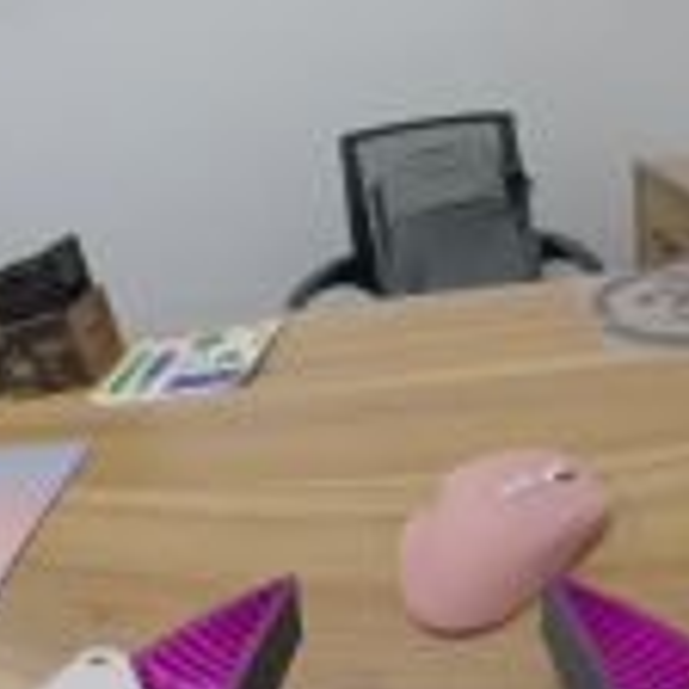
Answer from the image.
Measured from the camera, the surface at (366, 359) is 48.9 cm away.
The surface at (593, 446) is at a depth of 31.3 cm.
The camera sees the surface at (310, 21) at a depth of 143.6 cm.
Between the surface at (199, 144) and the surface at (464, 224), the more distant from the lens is the surface at (199, 144).
